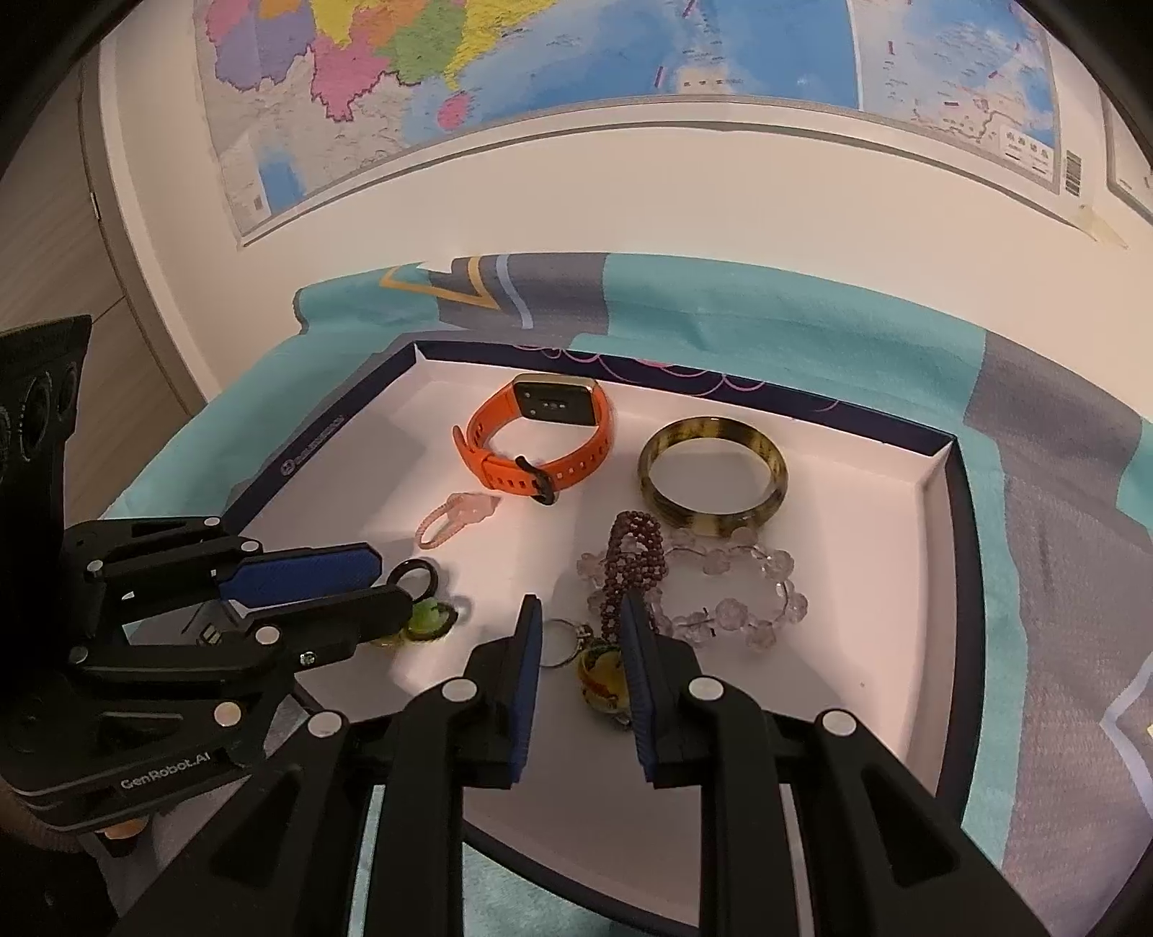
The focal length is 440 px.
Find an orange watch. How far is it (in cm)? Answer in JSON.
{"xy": [550, 398], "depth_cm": 20.5}
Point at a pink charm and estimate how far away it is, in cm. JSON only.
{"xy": [462, 509], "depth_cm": 18.2}
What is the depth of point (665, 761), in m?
0.066
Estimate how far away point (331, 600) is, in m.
0.111
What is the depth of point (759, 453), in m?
0.181
